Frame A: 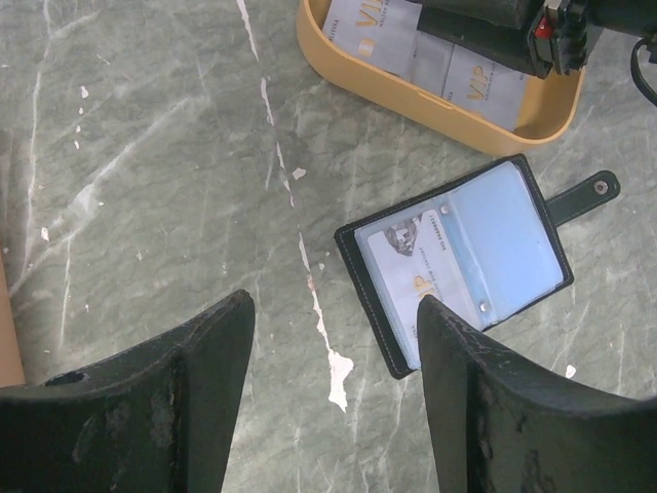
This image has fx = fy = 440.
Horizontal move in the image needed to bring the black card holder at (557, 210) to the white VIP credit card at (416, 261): left.
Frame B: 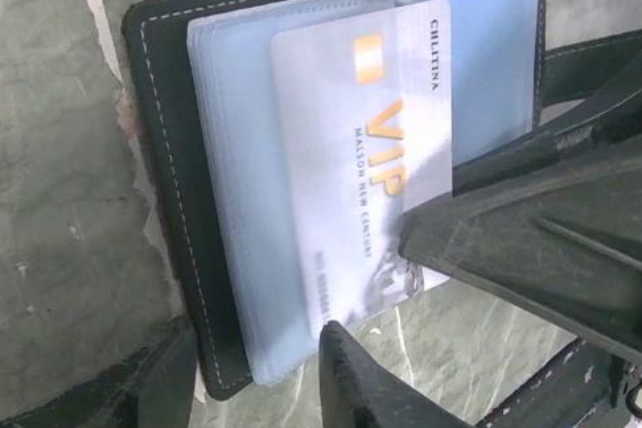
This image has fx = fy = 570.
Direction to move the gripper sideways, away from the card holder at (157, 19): right.
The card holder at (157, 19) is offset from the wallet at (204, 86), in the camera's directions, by 9 mm to the left, 13 mm up and 3 mm back.
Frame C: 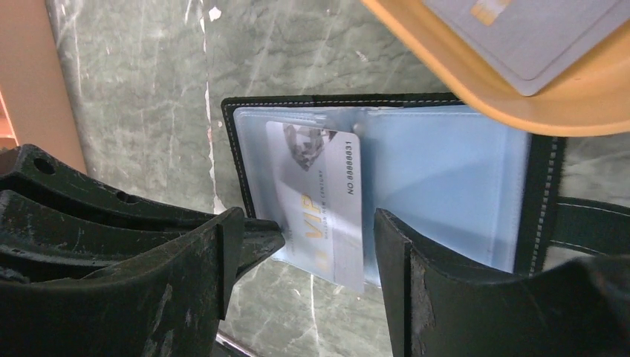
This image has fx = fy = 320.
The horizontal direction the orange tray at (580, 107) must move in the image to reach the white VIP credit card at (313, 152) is left.
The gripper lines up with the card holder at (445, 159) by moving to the right.
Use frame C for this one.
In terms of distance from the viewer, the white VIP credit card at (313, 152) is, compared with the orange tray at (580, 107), farther.
